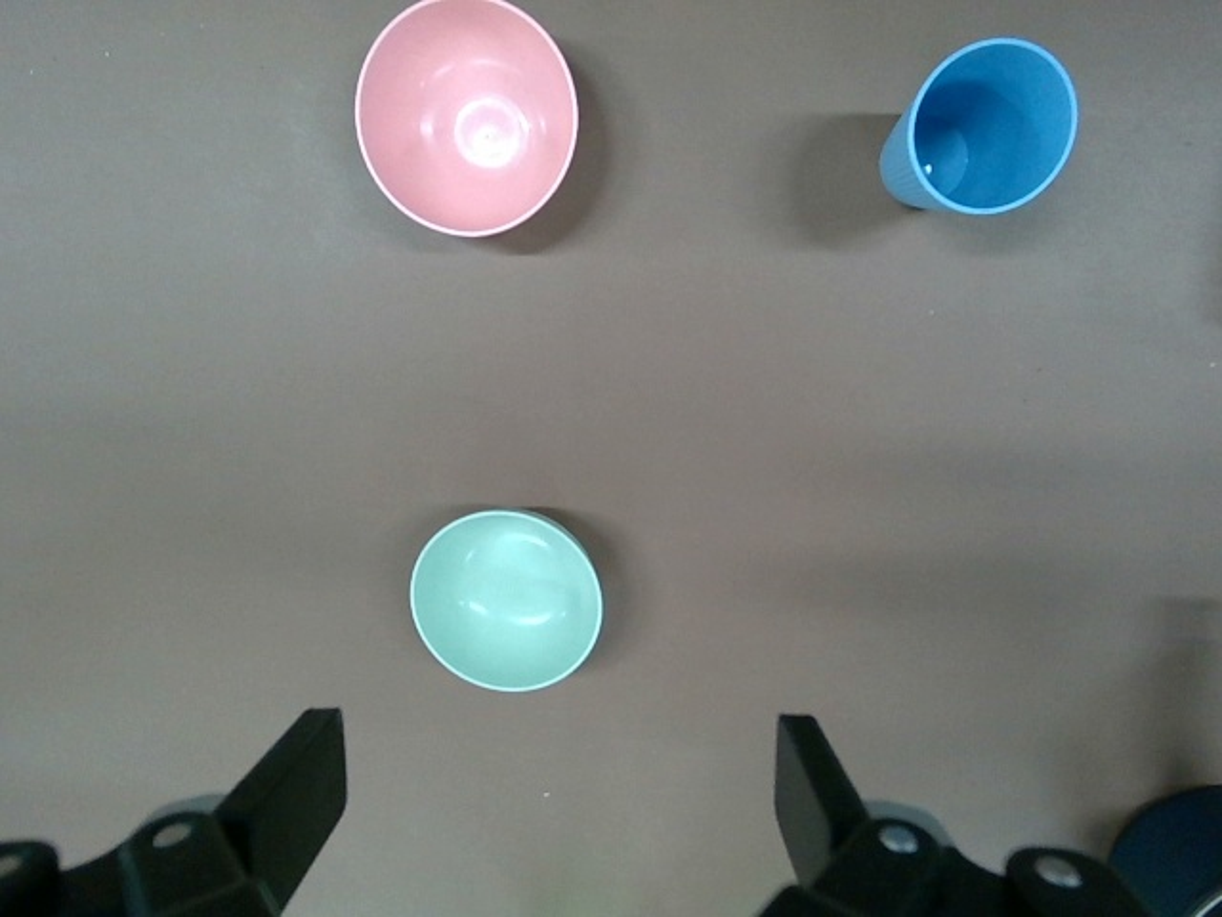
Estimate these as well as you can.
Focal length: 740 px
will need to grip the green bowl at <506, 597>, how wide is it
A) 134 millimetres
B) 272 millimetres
A)
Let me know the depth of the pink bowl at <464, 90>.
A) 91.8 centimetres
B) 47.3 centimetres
B)
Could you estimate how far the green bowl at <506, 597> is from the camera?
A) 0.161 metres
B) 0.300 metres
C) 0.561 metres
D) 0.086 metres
C)
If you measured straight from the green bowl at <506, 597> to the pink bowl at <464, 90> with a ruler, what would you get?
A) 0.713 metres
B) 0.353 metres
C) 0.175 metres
B)
